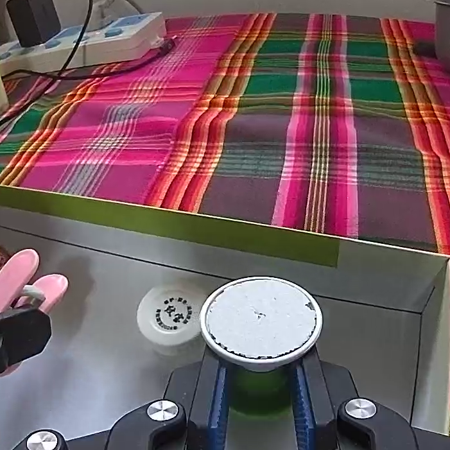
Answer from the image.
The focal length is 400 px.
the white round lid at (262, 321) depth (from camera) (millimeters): 107
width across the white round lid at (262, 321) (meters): 0.034
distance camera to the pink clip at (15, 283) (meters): 0.120
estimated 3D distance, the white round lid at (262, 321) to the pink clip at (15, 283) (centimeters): 8.7
